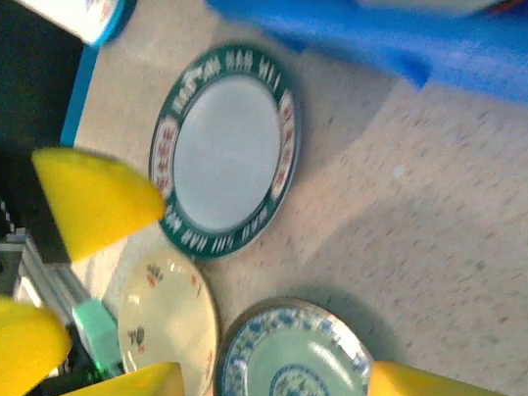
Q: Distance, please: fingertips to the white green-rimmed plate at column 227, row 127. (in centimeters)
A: The fingertips are 27.1 cm from the white green-rimmed plate at column 227, row 127.
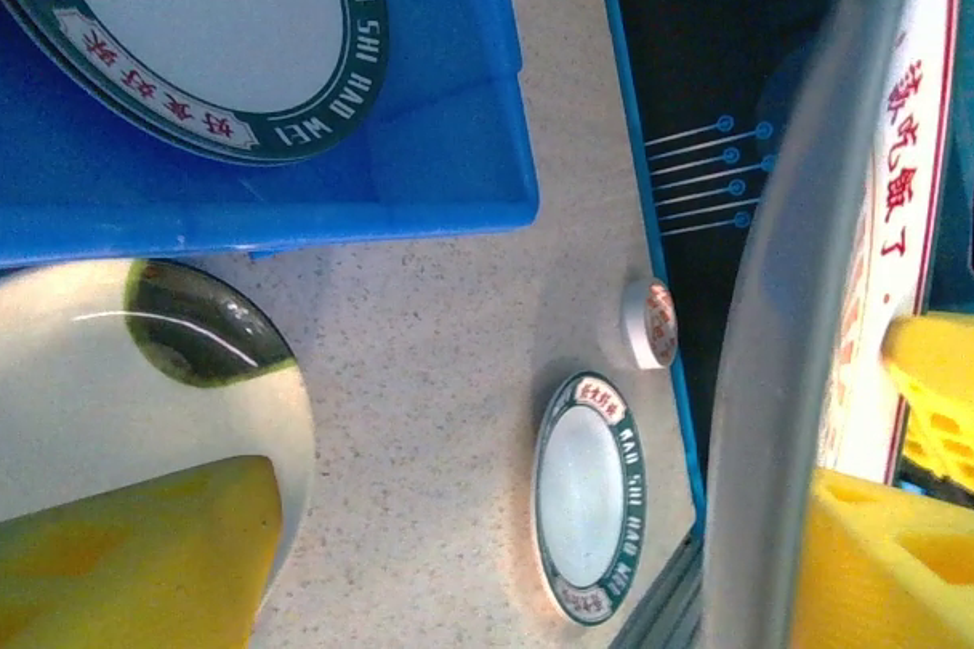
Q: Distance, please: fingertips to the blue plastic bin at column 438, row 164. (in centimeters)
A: The fingertips are 24.5 cm from the blue plastic bin at column 438, row 164.
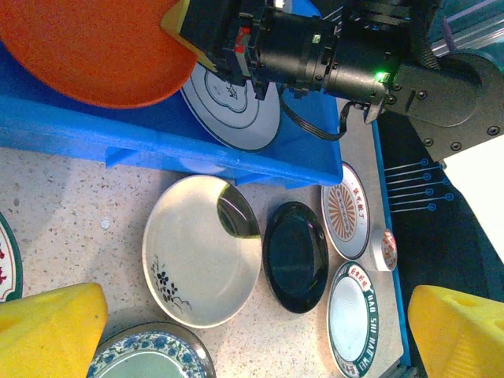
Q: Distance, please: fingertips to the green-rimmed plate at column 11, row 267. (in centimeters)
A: The fingertips are 18.6 cm from the green-rimmed plate at column 11, row 267.
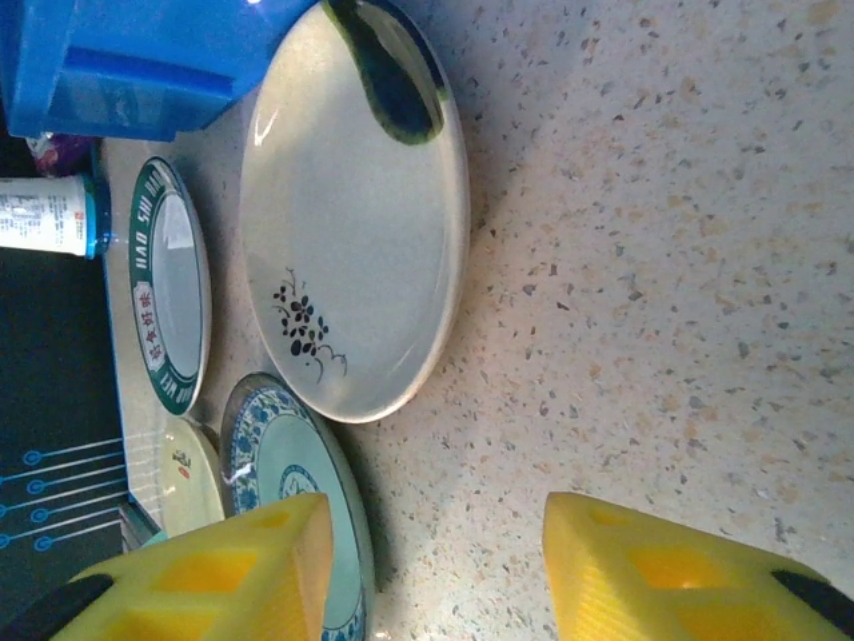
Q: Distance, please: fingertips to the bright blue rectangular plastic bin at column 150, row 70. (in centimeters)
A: The fingertips are 23.0 cm from the bright blue rectangular plastic bin at column 150, row 70.
